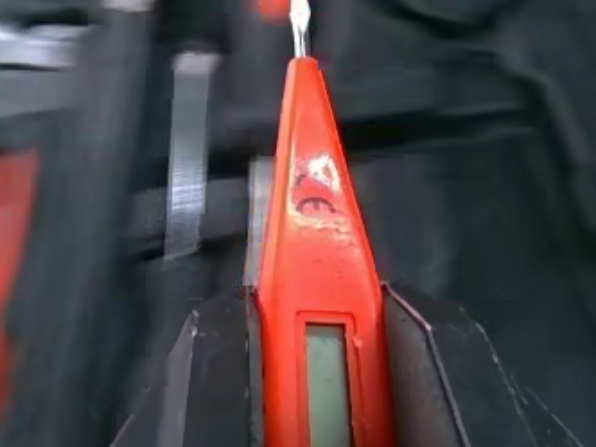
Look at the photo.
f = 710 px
- Camera-to-spot at (473, 112) range (cm)? No need to be exact.
- About 21 cm from the camera.
- Range to the spot at (35, 6) (cm)? No need to be exact.
- Close to 26 cm.
- Find a slim orange screwdriver and give the pixel.
- (318, 379)
